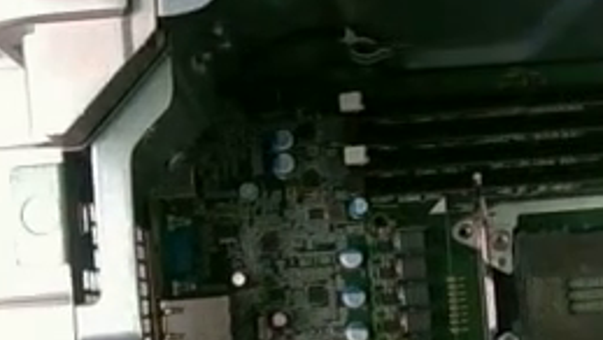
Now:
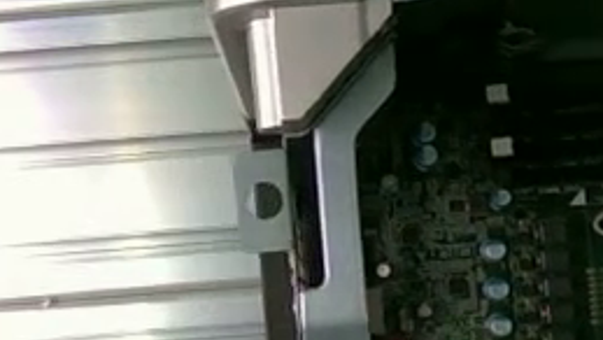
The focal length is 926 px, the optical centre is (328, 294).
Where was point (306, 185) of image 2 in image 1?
[83, 199]
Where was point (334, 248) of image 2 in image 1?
[108, 263]
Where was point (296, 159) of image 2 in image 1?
[76, 173]
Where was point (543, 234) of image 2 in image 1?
[402, 242]
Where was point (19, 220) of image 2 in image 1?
out of view
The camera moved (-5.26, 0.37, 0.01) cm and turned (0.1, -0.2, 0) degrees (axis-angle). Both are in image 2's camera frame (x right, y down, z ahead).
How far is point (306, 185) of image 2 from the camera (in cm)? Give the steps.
Match in image 1: (83, 199)
Lens distortion: small
Corrected for the turn = (83, 199) rotated by (-0.1, 0.2, 0) degrees = (86, 201)
Disparity in x = 86 - 306 = -220 px
Pixels from centre = 86 - 328 = -242 px
Depth = (focal length · move right - pixels from centre · move ahead) / disparity = (926 · (-5.26) - (-242) · 0.01) / (-220) = (-4870.76 - (-2.42)) / (-220) = -4868.34 / (-220) = 22.1 cm
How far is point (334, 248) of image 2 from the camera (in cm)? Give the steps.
Match in image 1: (108, 263)
Lens distortion: small
Corrected for the turn = (108, 263) rotated by (-0.1, 0.2, 0) degrees = (111, 265)
Disparity in x = 111 - 334 = -223 px
Pixels from centre = 111 - 328 = -217 px
Depth = (focal length · move right - pixels from centre · move ahead) / disparity = (926 · (-5.26) - (-217) · 0.01) / (-223) = (-4870.76 - (-2.17)) / (-223) = -4868.59 / (-223) = 21.8 cm
